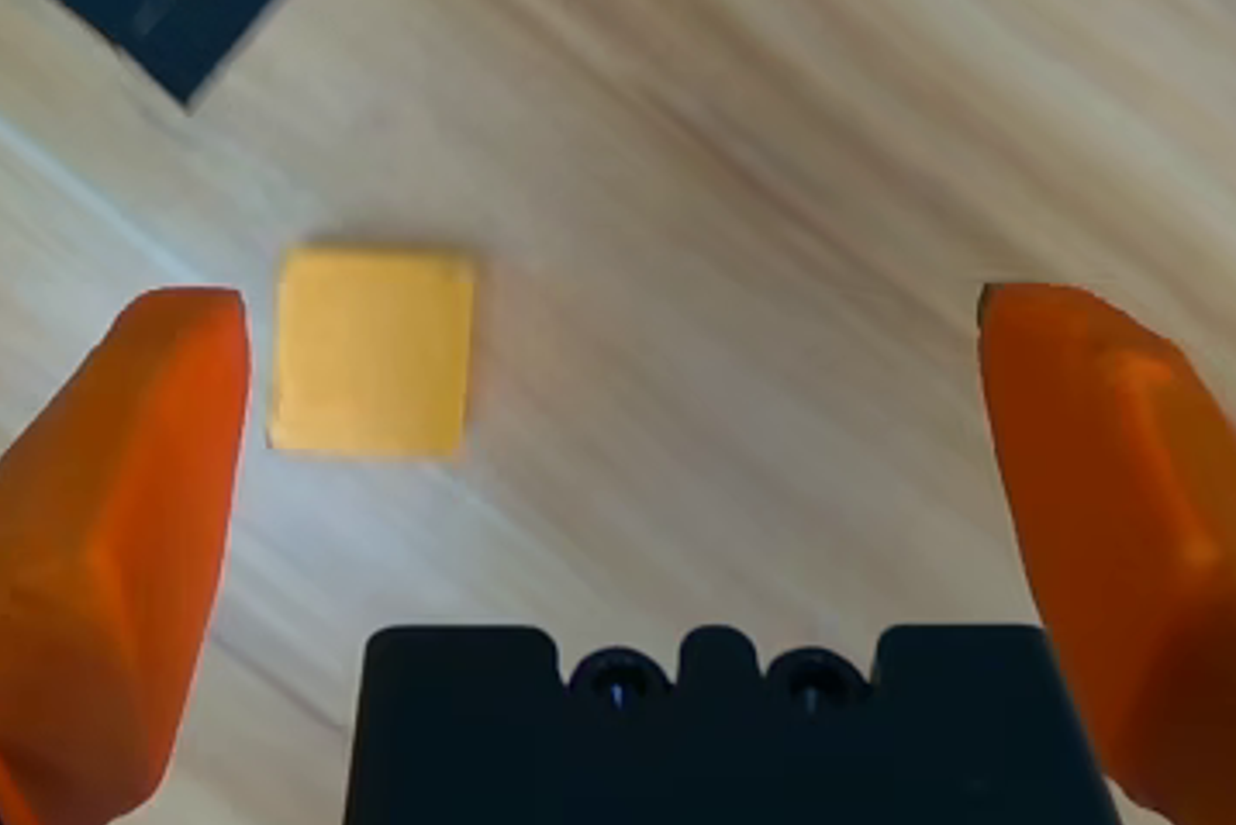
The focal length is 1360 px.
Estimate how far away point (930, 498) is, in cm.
31.5
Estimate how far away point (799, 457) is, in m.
0.313
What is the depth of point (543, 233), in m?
0.309
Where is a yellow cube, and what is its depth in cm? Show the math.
Position in the image: (374, 322)
Edges: (366, 458), (378, 248)
Apparent span = √((378 - 366)² + (458 - 248)²) = 210 px
Actual span ≈ 4.2 cm
Distance = focal length × actual span / apparent span = 1360 × 4.2 / 210 = 27.2 cm
